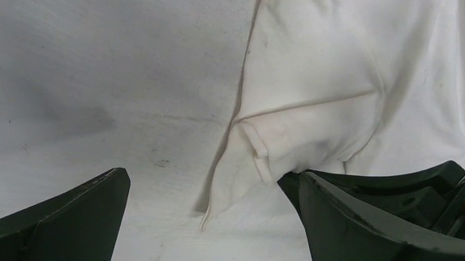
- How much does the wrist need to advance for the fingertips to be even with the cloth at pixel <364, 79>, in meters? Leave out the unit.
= 0.116
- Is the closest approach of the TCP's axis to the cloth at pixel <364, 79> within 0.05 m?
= No.
